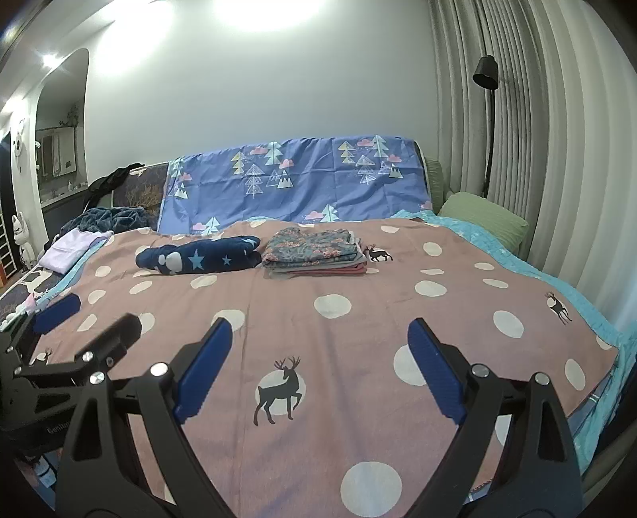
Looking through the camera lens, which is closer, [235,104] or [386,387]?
[386,387]

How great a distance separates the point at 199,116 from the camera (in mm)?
1244

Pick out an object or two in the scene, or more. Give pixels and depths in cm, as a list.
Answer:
- floral garment (313, 245): 57.9 cm
- navy star-print roll (198, 259): 60.7 cm

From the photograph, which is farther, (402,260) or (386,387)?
(402,260)

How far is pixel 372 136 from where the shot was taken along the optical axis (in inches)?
49.54

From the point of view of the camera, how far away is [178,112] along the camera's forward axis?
122.0 cm

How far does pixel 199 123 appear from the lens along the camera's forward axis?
1.254 meters

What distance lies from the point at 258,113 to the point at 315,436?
1530 millimetres

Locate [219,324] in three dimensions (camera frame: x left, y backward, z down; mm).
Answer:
(43, -97, 31)

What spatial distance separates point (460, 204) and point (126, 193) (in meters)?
1.936

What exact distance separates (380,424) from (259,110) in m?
1.547

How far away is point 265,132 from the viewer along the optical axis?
1308 mm

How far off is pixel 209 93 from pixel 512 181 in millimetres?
1775

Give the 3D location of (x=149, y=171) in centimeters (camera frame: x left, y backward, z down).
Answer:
(104.2, -118.3, -50.8)

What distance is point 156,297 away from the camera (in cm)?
43.9

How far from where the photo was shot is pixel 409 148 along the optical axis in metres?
1.248

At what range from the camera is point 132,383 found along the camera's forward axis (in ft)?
0.184

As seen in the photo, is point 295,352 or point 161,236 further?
point 161,236
